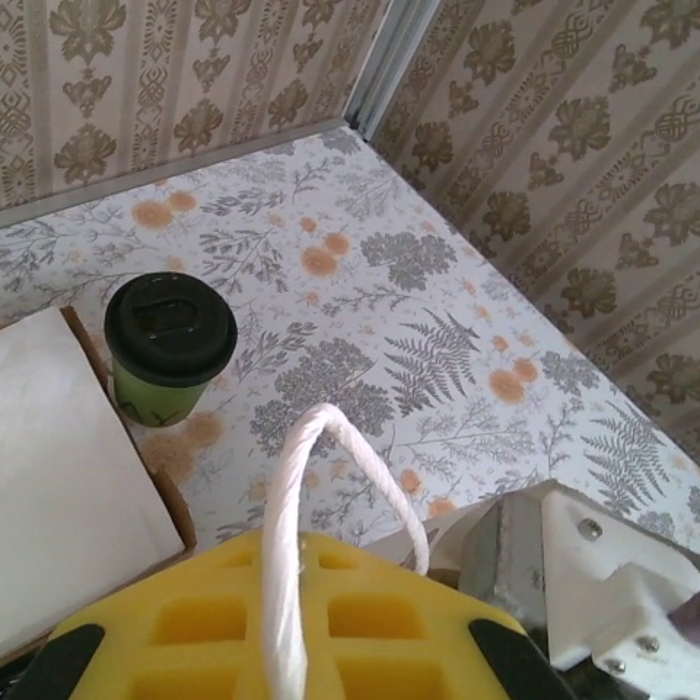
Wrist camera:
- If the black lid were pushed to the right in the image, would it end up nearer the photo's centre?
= yes
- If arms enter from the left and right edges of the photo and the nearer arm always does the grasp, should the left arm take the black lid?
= yes
